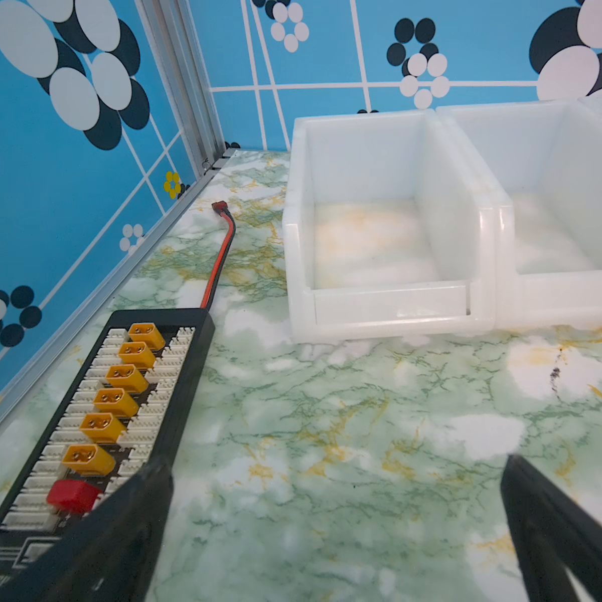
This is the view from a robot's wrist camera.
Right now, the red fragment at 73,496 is 13 cm from the gripper tips.
